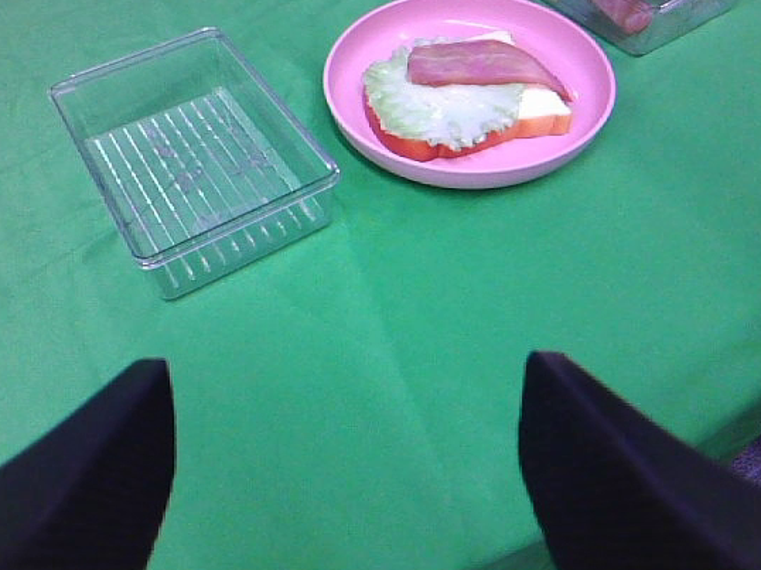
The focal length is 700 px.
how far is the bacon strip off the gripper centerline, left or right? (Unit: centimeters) right 10.3
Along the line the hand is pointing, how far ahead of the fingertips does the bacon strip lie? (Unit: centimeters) 42.5
